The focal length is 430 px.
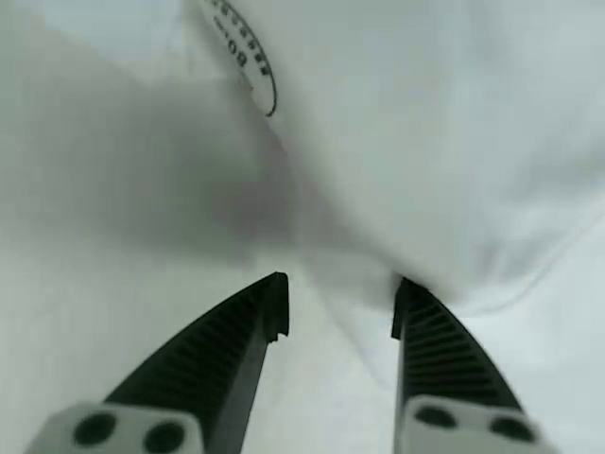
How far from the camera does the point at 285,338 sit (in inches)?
6.02

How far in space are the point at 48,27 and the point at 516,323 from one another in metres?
0.180

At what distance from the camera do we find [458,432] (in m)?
0.080

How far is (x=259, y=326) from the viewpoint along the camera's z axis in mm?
121

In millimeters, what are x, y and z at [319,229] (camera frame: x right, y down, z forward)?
(8, 3, 150)

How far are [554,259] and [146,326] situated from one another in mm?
145

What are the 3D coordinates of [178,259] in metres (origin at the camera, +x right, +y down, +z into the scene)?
(-0.040, 0.013, 0.144)

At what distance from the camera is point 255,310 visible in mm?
123

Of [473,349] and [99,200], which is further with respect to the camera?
[99,200]

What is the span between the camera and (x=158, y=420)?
81mm

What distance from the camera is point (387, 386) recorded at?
16.0cm

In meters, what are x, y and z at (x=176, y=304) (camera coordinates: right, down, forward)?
(-0.042, 0.028, 0.148)

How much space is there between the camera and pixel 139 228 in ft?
0.459

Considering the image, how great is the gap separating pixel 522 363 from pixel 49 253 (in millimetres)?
173

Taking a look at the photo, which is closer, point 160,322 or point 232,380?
point 232,380

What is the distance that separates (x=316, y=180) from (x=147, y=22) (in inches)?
2.72

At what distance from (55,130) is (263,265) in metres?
0.077

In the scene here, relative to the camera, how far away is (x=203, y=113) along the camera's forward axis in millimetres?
131

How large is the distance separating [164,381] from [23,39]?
4.00 inches

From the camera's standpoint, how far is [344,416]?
16.1cm
